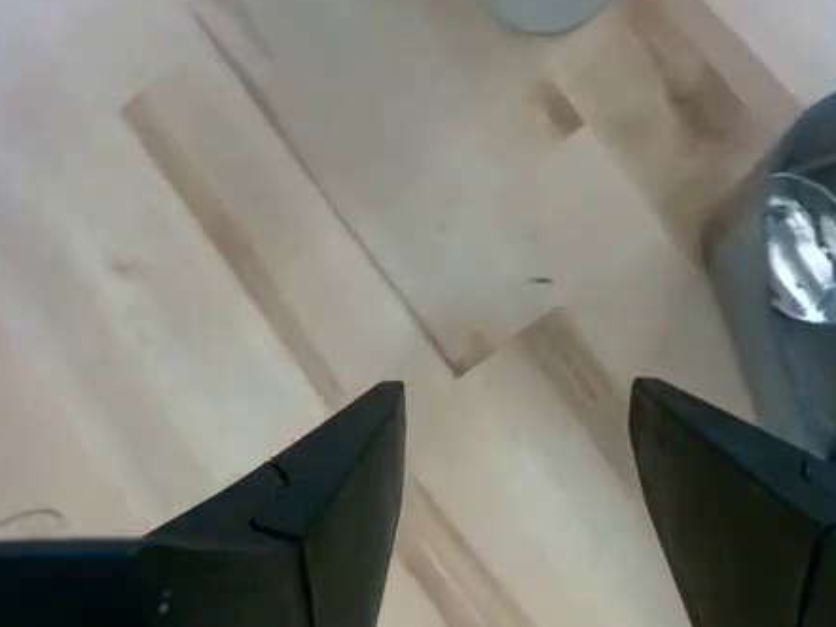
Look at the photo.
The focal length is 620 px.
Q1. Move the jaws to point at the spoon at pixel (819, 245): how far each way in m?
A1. 0.092 meters to the right, 0.009 meters up

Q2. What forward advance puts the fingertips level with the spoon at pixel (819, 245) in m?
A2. about 0.082 meters

